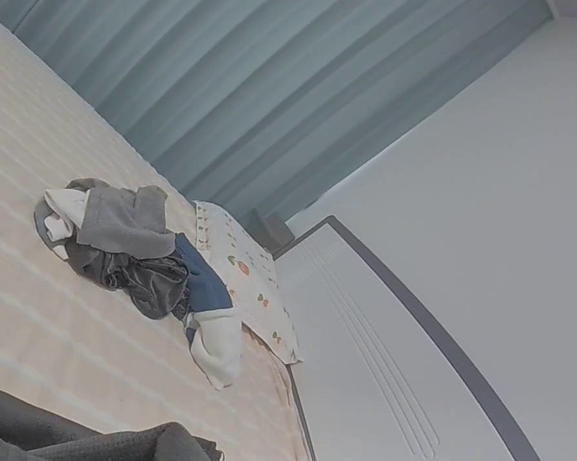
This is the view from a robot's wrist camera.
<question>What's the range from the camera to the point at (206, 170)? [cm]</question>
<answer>172.7 cm</answer>
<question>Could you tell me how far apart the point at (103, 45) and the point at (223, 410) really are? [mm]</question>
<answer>1645 mm</answer>
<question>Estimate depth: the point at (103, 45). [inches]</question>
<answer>53.9 in</answer>
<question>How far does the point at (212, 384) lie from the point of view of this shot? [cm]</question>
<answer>58.1 cm</answer>
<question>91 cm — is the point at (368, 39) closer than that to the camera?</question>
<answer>no</answer>
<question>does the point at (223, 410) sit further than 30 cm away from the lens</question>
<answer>yes</answer>
